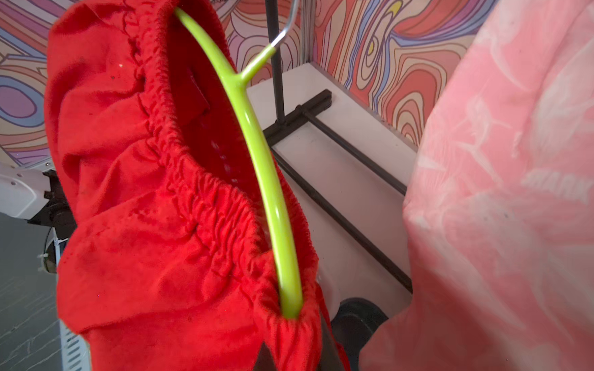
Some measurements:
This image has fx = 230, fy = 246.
The point at (476, 155) sits 22.5 centimetres from the camera.
The point at (476, 97) sits 23.3 centimetres from the camera.
The point at (445, 119) sits 24.8 centimetres from the camera.
The point at (87, 161) sits 13.5 centimetres from the camera.
The point at (376, 171) sits 56.4 centimetres from the camera.
